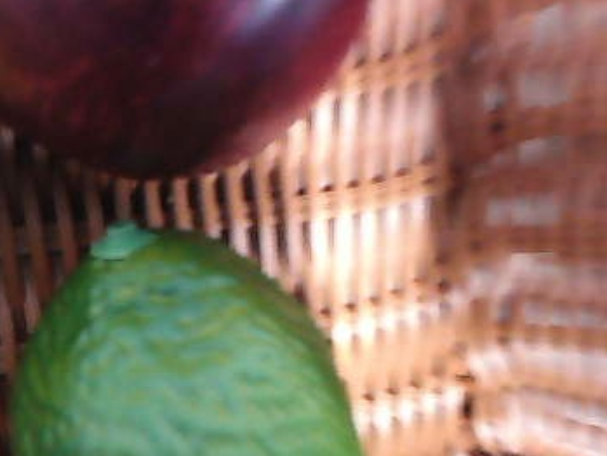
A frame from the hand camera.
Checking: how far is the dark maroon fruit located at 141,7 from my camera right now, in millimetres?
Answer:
Somewhere near 93 millimetres.
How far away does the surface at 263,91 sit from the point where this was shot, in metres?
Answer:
It's 0.106 metres away.
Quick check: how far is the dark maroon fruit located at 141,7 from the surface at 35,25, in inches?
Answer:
About 0.6 inches apart.
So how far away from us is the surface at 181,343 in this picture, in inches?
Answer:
4.2 inches from the camera.
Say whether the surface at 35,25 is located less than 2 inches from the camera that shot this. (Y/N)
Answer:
N
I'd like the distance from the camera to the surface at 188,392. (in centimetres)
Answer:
Roughly 10.4 centimetres.
